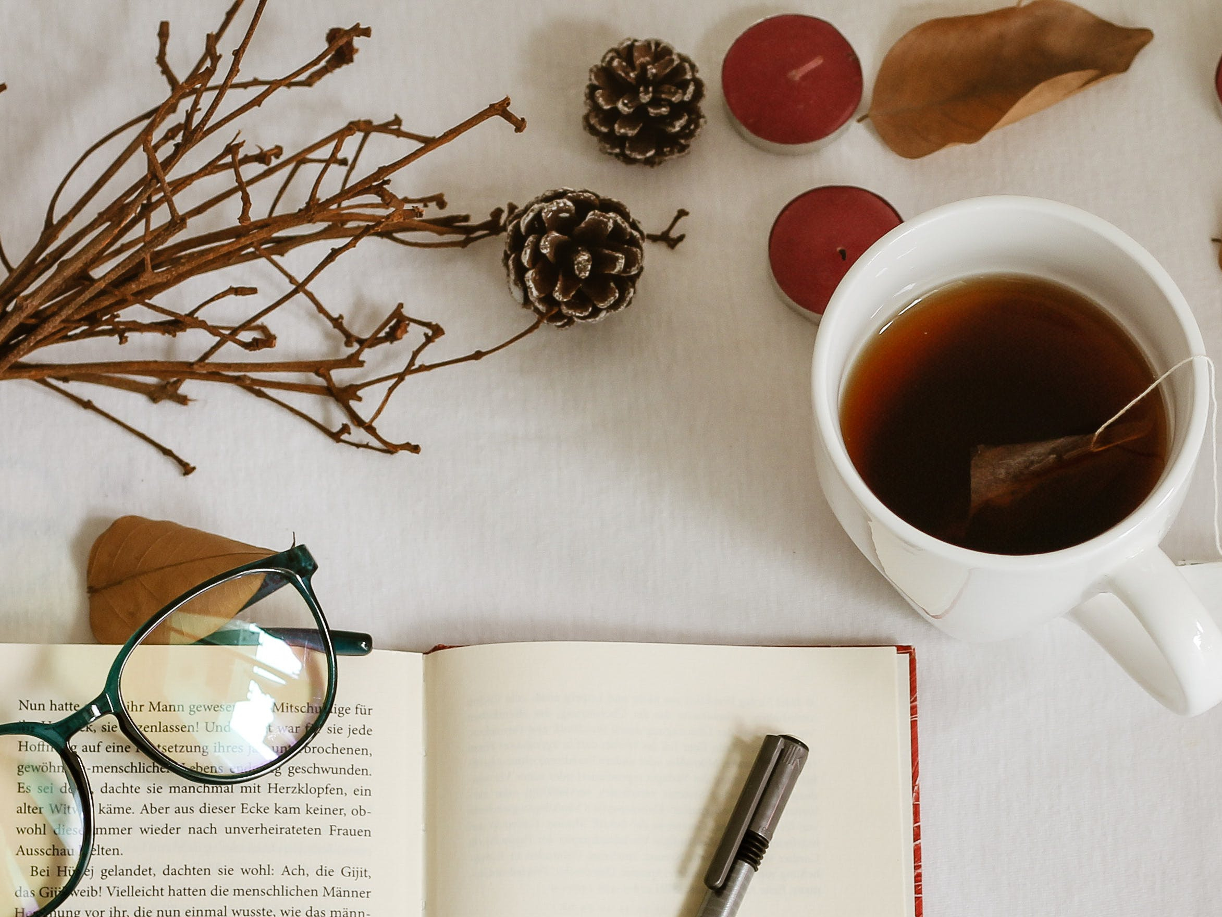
the white ceramic mug located at (1082, 571) grip opening (centimeters) = 9
depth to the eyeglasses located at (35, 783) (centimeters) = 50
the white ceramic mug located at (1082, 571) measured length (centimeters) = 12
sensor-to-white ceramic mug located at (1082, 571) distance (centimeters) = 44
the white ceramic mug located at (1082, 571) distance from the eyeglasses located at (35, 783) (centimeters) = 25
